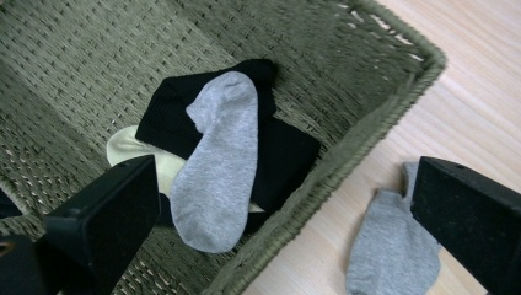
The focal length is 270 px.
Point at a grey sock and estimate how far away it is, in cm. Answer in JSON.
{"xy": [210, 192], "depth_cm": 22.7}
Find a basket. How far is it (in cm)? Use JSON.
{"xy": [91, 52], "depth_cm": 28.2}
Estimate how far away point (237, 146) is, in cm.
22.0
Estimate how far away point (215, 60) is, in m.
0.266
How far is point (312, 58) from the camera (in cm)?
24.7
